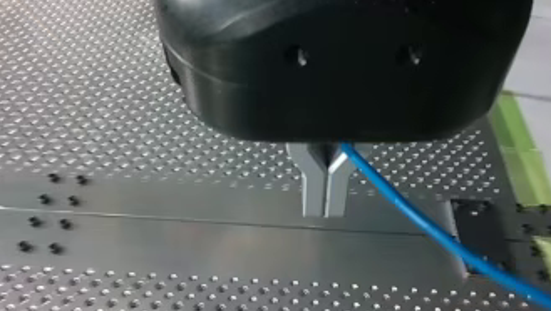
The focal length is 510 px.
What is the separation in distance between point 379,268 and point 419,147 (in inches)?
7.63

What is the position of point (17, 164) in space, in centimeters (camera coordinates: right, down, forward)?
(-29.0, 1.1, 58.1)

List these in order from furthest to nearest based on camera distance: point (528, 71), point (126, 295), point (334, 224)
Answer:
1. point (528, 71)
2. point (334, 224)
3. point (126, 295)

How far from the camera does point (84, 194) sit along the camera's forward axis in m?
0.558

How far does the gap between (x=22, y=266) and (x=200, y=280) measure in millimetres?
170

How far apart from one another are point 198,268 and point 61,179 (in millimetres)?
193

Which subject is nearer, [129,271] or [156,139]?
[129,271]

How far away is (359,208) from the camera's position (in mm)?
569

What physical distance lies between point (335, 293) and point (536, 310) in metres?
0.201

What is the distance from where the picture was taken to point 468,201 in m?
0.581

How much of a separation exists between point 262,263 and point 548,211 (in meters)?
0.341

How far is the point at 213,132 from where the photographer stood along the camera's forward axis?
63.8 cm

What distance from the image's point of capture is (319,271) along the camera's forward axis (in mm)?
509

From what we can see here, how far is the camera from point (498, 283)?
1.684ft

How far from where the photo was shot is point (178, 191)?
569 millimetres

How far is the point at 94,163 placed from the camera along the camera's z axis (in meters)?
0.590

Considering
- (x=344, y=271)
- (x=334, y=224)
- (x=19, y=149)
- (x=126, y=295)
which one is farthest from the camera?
(x=19, y=149)

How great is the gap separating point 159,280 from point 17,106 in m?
0.319

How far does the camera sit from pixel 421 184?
0.600 m

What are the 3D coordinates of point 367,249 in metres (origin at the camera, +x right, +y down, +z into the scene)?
(0.097, 0.100, 0.531)

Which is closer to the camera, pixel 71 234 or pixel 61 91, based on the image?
pixel 71 234

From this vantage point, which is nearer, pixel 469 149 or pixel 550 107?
pixel 469 149

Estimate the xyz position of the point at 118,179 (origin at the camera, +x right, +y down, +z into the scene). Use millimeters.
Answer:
(-176, 27, 575)
